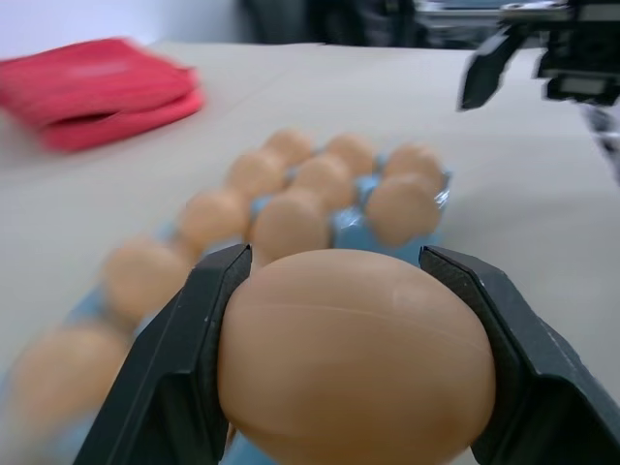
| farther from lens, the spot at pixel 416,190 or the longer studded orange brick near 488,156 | not in frame |
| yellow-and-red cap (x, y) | no yellow-and-red cap in this image |
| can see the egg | yes |
